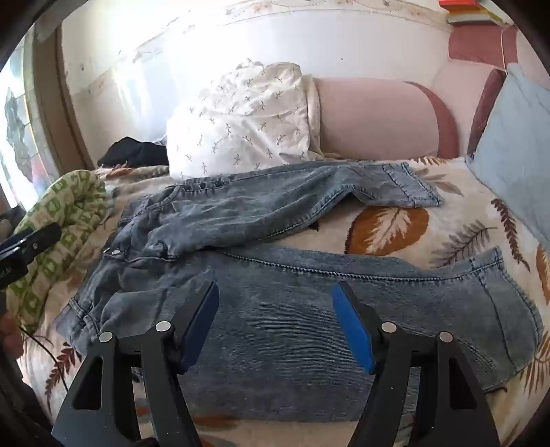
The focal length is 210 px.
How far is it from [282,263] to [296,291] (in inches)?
1.68

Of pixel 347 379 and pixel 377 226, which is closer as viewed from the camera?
pixel 347 379

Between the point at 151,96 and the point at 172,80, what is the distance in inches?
5.61

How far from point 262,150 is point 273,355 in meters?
0.374

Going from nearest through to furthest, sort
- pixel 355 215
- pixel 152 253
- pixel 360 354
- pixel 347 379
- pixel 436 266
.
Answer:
pixel 360 354 → pixel 347 379 → pixel 436 266 → pixel 152 253 → pixel 355 215

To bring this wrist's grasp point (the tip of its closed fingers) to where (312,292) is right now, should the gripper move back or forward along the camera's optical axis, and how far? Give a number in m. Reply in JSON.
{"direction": "forward", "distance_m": 0.071}

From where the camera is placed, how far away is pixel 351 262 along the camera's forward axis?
22.2 cm

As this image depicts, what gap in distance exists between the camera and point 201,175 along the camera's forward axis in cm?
44.5

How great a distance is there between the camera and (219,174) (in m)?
0.436

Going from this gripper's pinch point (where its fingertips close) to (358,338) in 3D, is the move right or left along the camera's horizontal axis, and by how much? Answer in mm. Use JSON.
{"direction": "right", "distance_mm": 35}

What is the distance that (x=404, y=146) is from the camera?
16.58 inches

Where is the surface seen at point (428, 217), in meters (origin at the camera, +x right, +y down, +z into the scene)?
(0.228, -0.017, 0.249)

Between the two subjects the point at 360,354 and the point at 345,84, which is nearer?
the point at 360,354

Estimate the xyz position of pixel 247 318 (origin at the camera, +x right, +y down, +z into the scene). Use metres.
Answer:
(-0.025, 0.084, 0.185)

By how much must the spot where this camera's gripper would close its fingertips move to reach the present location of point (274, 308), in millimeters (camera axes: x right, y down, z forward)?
(0, 38, 62)

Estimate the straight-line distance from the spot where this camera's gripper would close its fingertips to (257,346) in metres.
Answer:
0.073

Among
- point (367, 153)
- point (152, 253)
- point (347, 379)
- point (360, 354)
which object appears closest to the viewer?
point (360, 354)

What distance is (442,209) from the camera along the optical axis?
25.4 centimetres

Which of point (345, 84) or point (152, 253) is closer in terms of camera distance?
point (152, 253)

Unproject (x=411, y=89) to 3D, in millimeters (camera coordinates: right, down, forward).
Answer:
(382, -387, 392)

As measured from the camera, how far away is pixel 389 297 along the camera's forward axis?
0.579ft

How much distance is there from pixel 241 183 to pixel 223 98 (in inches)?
9.76

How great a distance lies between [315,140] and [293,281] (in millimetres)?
330

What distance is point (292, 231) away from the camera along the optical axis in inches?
10.96

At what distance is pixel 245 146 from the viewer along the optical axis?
1.353ft

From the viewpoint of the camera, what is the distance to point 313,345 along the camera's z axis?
155 mm

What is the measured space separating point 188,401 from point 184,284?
12.7 centimetres
